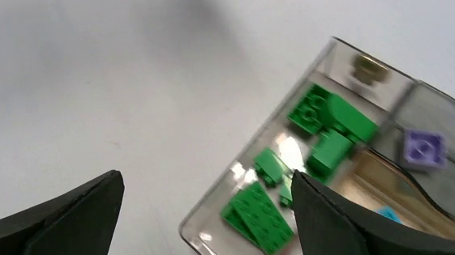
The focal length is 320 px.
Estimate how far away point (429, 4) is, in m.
0.354
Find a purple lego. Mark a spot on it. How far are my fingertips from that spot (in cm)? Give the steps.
Where the fingertips would meet: pixel (206, 179), depth ~ 14.9 cm
Purple lego: pixel (424, 151), depth ~ 28.6 cm
Ahead = object depth - fingertip depth = 28.6 - 14.9 = 13.7 cm
Right of the fingertips ~ 19.3 cm
Down from the fingertips ~ -1.0 cm
Total distance = sqrt(ahead**2 + right**2 + down**2) = sqrt(13.7**2 + 19.3**2 + (-1.0)**2) = 23.7 cm
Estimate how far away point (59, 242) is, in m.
0.092
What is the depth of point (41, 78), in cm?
42.2
